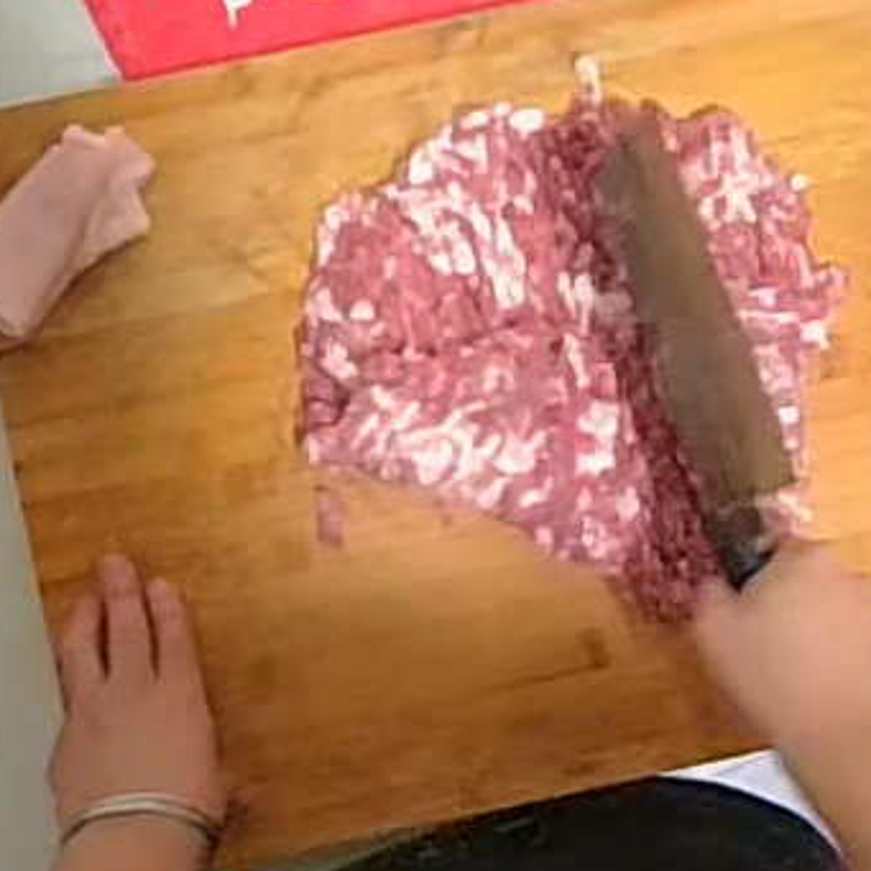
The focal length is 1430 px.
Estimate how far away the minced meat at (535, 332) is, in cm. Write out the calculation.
Edges: (298, 349), (824, 349)
Real size ≈ 24.1 cm
Apparent size = 824 - 298 = 526 px
Distance from the camera = focal length × real size / apparent size = 1430 × 24.1 / 526 = 65.5 cm
